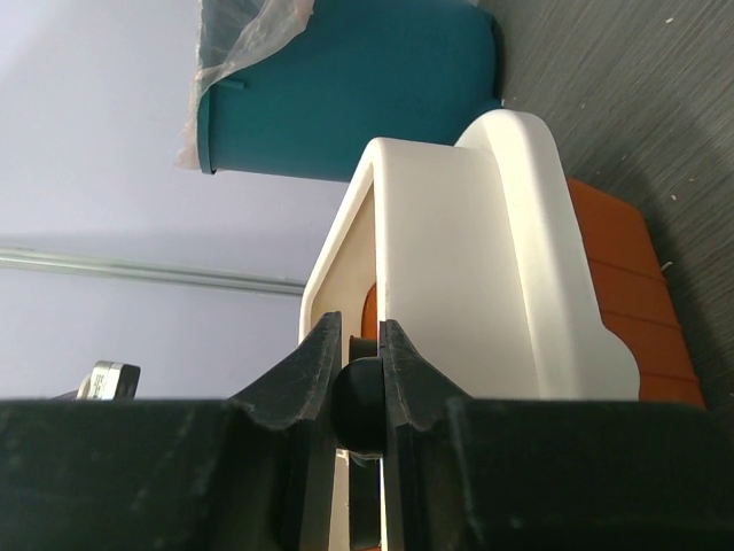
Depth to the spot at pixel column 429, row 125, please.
42.1 cm.
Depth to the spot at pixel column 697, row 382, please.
21.0 cm.
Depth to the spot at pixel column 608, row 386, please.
14.9 cm.
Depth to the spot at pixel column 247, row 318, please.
96.3 cm.
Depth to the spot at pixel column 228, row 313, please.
95.6 cm.
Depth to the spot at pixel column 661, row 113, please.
25.5 cm.
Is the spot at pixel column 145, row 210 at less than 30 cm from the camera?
No.
